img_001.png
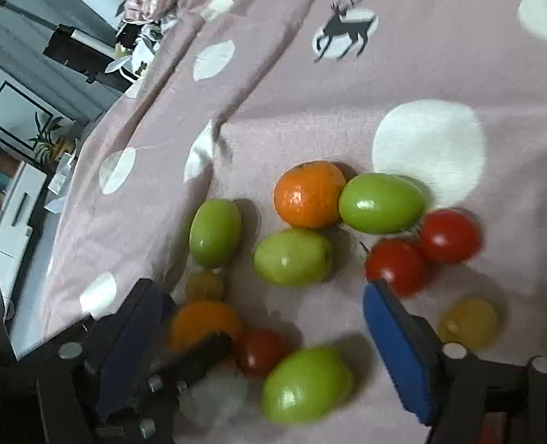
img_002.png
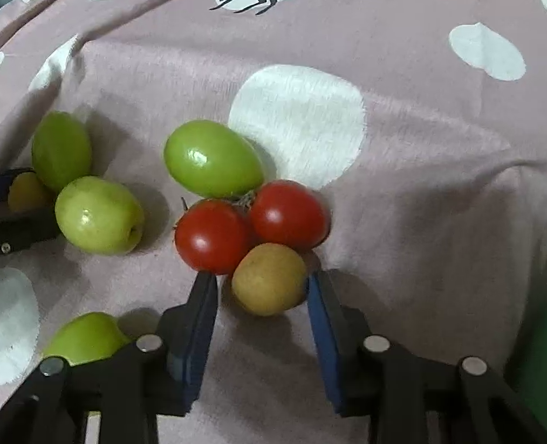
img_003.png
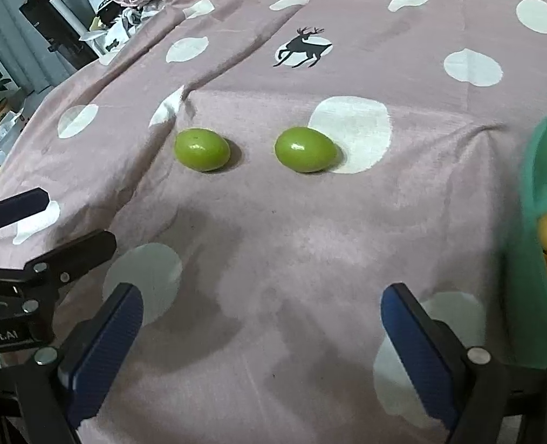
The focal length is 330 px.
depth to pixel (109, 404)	175 mm.
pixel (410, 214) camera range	204 mm.
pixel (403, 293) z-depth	104 mm.
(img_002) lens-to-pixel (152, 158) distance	168 mm.
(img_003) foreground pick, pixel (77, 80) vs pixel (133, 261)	Pixel (133, 261).
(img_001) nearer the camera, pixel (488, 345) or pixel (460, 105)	Pixel (488, 345).
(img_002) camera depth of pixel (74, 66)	177 mm.
